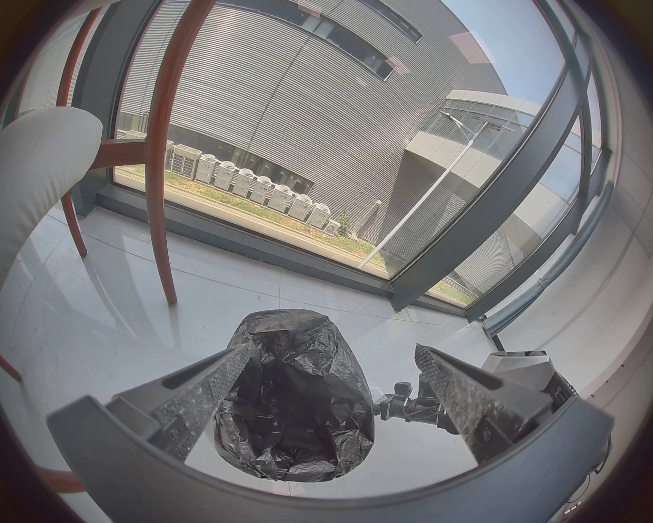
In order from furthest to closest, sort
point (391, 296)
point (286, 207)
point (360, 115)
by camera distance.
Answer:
point (391, 296)
point (286, 207)
point (360, 115)

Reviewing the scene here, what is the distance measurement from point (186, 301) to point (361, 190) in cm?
65.4

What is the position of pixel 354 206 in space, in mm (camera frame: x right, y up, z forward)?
(105, 208, 642)

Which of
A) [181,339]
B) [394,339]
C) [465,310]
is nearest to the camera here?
[181,339]

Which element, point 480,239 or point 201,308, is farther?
point 480,239

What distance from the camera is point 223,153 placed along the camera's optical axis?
1.433 feet

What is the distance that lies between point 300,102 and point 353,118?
16.0cm

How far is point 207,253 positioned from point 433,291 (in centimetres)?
145.6

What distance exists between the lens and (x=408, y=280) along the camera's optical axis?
89.8 centimetres

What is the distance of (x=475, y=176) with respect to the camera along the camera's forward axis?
1.956ft

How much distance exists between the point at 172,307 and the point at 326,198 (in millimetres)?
581

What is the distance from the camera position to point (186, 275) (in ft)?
1.433

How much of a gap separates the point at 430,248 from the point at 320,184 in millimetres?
646

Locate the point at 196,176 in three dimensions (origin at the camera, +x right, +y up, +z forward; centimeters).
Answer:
(-42.6, 27.7, 46.1)

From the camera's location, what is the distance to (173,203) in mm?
496

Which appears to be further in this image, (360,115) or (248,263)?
(248,263)

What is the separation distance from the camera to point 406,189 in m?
0.618

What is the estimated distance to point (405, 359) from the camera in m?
0.706

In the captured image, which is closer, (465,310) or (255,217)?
(255,217)

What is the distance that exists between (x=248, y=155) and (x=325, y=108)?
0.267 metres

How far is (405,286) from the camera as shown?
90.1 cm

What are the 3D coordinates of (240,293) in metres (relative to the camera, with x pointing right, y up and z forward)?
(-0.266, -0.098, 0.510)

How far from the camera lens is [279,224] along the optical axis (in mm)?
650
